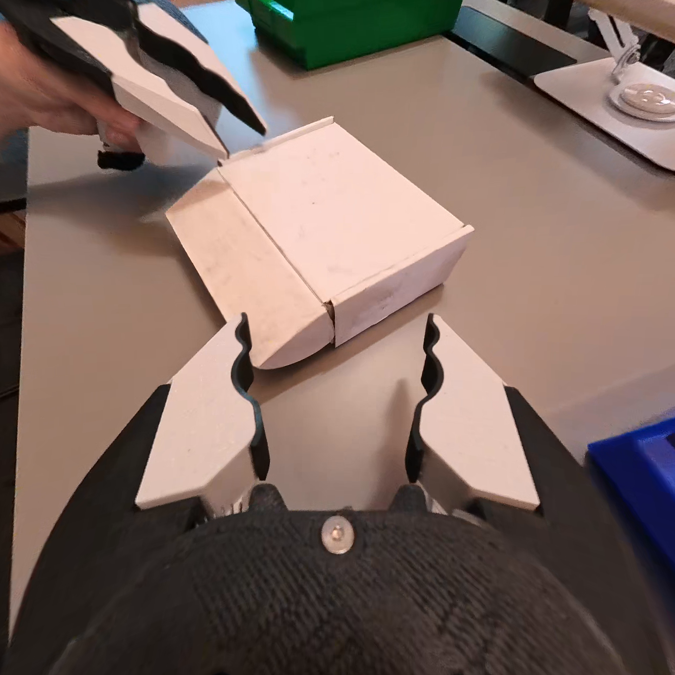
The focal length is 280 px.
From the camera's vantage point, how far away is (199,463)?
0.213ft

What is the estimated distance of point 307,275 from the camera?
0.527 feet

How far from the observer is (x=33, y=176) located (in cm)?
28.6

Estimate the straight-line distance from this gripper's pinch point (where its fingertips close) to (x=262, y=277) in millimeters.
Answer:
52

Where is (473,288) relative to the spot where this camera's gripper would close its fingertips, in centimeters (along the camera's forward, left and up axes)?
(6.7, -10.6, 2.4)

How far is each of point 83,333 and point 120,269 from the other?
0.060m

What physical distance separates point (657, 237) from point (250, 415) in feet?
1.167

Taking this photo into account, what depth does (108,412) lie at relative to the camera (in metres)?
0.177

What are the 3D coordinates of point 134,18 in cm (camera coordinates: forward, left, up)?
(18.4, 13.2, 20.8)

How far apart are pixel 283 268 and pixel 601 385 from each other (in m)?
0.215

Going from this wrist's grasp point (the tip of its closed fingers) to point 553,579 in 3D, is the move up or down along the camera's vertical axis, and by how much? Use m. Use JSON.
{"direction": "down", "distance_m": 0.055}

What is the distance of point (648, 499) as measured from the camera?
0.399ft

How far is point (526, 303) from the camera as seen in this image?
0.213 m

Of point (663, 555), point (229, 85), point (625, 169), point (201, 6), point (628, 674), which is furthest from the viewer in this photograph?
point (201, 6)

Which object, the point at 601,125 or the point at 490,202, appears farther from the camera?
the point at 601,125

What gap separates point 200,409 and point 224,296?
0.108 meters

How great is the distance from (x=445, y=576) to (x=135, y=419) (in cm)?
7.9

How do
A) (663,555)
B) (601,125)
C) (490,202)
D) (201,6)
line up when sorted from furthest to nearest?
(201,6), (601,125), (490,202), (663,555)

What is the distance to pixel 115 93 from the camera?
0.537ft

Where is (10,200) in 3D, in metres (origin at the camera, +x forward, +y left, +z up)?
(0.320, 0.370, 0.155)

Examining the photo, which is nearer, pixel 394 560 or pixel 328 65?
pixel 394 560

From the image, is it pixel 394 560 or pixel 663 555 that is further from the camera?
pixel 663 555

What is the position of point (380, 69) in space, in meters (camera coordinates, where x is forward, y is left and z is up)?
(0.391, -0.060, 0.371)

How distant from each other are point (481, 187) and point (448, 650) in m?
0.327

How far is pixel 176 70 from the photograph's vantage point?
0.198 metres

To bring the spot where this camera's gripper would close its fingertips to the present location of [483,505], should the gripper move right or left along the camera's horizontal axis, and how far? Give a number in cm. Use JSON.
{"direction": "right", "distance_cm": 3.0}

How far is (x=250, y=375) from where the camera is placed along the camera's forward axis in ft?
0.358
